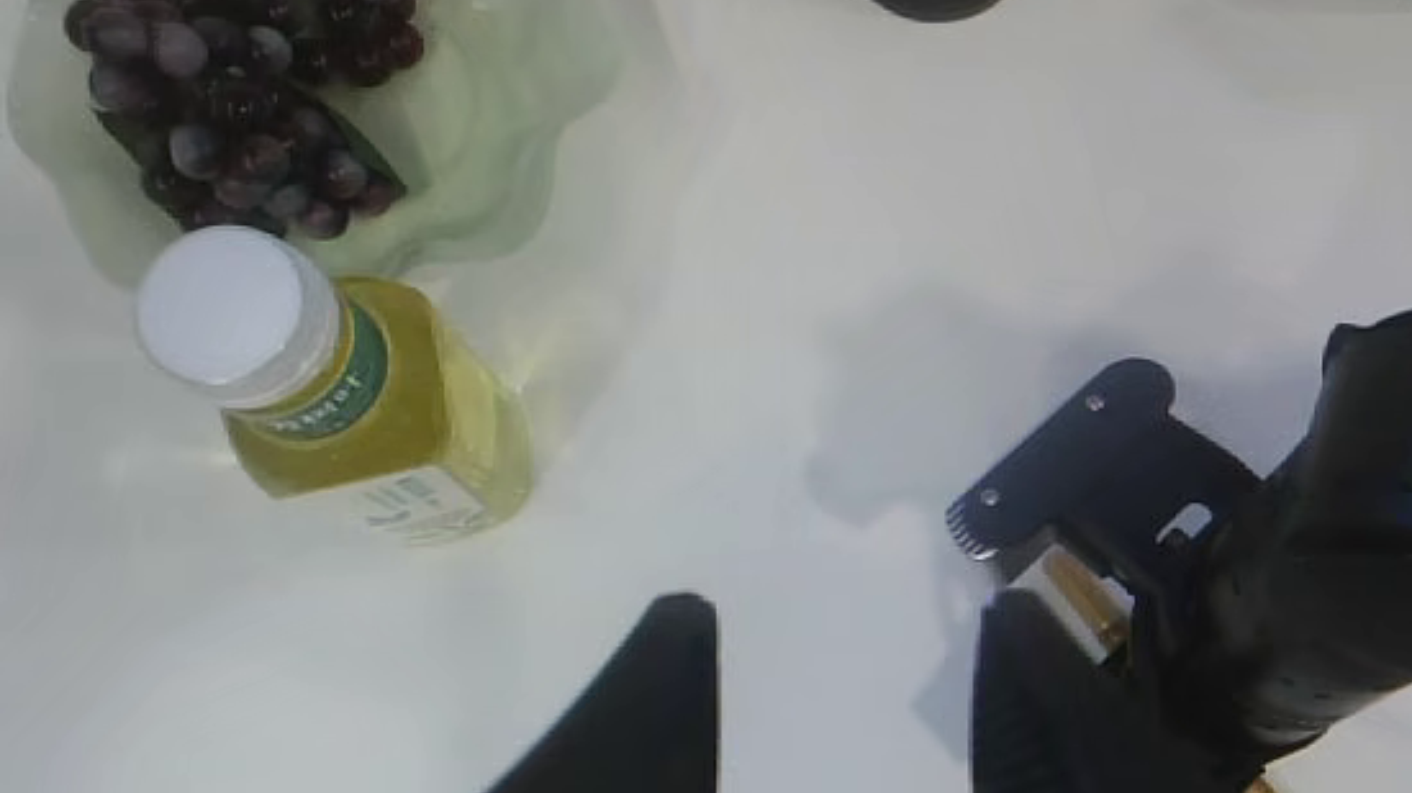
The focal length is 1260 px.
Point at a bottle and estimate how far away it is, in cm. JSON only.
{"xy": [350, 401], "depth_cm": 32.9}
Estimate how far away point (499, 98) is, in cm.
52.1
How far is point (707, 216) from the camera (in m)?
0.514
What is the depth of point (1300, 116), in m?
0.534
